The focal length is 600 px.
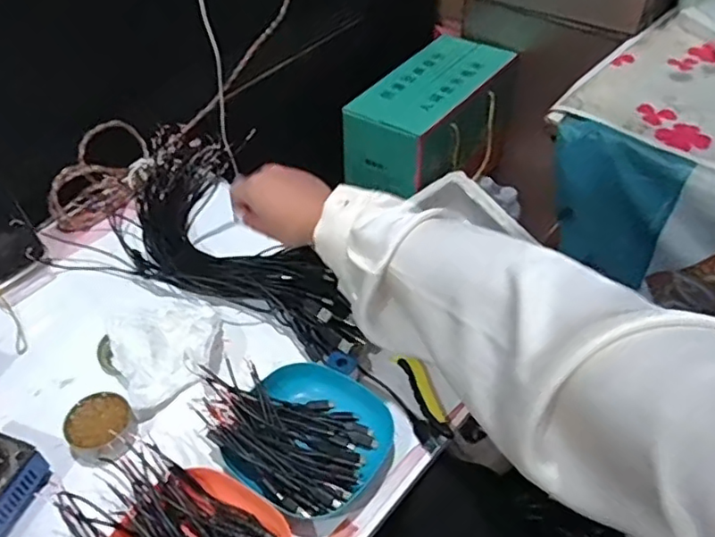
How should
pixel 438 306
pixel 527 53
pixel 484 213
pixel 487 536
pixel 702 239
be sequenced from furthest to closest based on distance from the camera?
pixel 527 53 → pixel 484 213 → pixel 702 239 → pixel 487 536 → pixel 438 306

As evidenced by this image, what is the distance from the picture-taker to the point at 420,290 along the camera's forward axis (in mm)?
459

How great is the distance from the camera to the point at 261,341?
24.98 inches

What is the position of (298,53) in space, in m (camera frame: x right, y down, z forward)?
(-0.111, -0.382, 1.098)

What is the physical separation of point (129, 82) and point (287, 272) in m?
0.387

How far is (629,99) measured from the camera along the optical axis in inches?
35.93

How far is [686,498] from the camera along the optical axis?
273 millimetres

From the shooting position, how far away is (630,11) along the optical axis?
109.8cm

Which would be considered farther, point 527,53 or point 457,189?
point 527,53

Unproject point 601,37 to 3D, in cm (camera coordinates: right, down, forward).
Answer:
(39.4, -37.6, 106.8)

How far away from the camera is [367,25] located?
3.760 ft

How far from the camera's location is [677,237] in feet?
2.814

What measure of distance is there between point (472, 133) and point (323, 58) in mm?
316

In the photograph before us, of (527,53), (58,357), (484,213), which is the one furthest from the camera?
(527,53)

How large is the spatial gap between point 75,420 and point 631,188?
2.458 ft

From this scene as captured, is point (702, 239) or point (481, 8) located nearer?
point (702, 239)

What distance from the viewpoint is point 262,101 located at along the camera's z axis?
1090 millimetres

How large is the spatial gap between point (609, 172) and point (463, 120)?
38.4 cm

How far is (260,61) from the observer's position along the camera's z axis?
1058 mm

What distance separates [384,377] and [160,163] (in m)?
0.432

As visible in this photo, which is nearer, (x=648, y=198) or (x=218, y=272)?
(x=218, y=272)

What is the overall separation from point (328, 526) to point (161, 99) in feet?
2.024

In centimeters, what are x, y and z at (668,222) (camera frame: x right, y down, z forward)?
(40.8, -5.8, 85.3)
